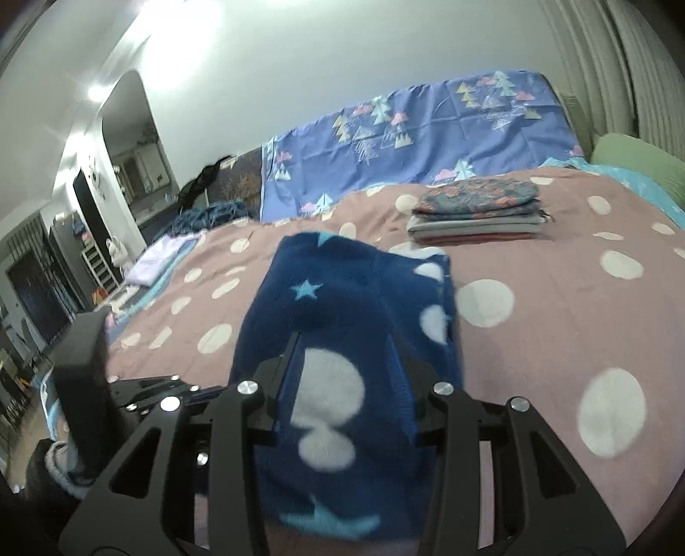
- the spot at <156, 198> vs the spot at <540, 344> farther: spot at <156, 198>
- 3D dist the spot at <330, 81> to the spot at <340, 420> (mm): 1430
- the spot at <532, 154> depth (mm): 751
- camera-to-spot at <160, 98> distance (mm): 1387
